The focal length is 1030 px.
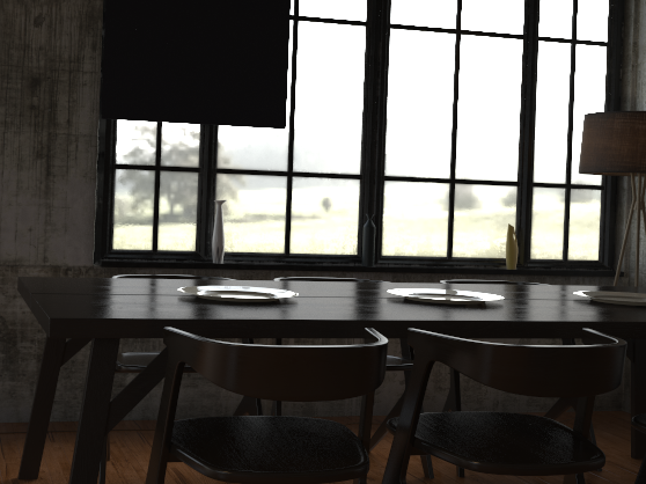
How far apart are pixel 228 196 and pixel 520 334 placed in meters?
2.99

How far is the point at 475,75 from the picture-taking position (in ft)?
23.8

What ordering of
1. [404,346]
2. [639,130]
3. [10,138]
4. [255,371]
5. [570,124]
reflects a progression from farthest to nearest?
1. [570,124]
2. [639,130]
3. [10,138]
4. [404,346]
5. [255,371]

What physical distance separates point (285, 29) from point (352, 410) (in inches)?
101

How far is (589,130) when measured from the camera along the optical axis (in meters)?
6.79

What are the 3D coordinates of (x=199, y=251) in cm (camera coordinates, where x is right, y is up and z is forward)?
(-80, -6, 662)

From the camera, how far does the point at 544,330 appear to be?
163 inches

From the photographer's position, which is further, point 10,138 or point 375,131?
point 375,131

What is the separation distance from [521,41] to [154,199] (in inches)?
113

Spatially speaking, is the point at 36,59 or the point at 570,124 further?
the point at 570,124

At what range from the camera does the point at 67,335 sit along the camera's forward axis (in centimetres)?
348

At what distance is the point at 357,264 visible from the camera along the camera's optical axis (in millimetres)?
6983

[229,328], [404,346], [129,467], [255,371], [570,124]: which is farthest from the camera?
[570,124]

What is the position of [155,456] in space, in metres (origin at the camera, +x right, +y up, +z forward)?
(-0.57, -0.74, 3.52)

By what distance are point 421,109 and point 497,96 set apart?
1.92 ft

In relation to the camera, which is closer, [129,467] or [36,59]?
[129,467]

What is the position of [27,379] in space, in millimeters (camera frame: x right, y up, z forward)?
(-1811, -844, 6185)

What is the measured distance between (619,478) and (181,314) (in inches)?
121

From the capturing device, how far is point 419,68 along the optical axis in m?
7.11

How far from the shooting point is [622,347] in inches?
143

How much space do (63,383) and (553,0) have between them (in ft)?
14.2

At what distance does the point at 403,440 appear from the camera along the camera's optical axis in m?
3.80

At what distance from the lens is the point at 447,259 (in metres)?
7.25
